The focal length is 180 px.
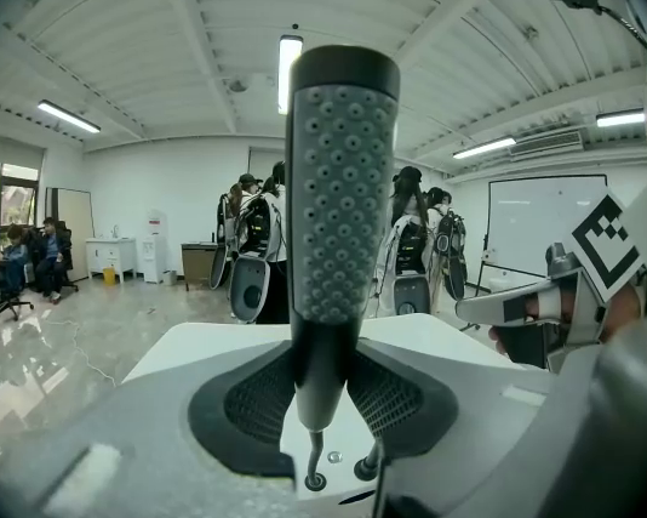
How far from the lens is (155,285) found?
237.3cm

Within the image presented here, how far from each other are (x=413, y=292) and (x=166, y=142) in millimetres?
4257

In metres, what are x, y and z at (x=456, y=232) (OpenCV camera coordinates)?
(1.271, -0.248, 1.533)

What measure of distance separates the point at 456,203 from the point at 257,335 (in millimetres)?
5025

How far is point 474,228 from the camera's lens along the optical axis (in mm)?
3457

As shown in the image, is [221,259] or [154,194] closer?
[221,259]

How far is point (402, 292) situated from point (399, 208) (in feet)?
2.021

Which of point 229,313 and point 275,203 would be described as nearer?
point 275,203

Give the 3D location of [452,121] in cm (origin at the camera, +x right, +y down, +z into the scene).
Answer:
(200.2, -208.6, 207.0)

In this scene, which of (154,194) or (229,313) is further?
(154,194)

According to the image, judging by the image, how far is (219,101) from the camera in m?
1.617

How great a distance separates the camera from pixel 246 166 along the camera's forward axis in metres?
2.812

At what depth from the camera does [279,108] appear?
178.0 centimetres

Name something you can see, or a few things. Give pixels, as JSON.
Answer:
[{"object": "small black holder", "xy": [318, 481]}]

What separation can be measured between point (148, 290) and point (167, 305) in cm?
75.5

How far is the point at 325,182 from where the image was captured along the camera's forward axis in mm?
50

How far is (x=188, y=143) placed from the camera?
2.410 m

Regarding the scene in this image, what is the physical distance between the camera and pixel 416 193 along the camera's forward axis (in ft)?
3.983
